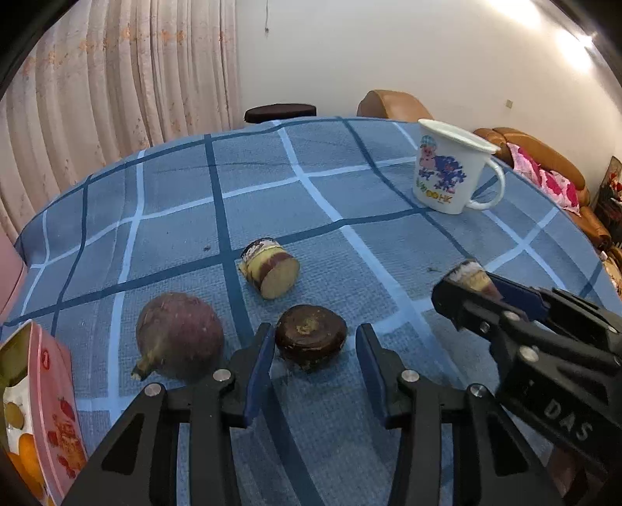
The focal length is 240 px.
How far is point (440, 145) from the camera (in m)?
0.197
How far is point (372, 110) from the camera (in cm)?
123.0
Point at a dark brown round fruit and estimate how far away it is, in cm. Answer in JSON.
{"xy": [311, 338], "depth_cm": 11.7}
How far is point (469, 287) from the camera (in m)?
0.103
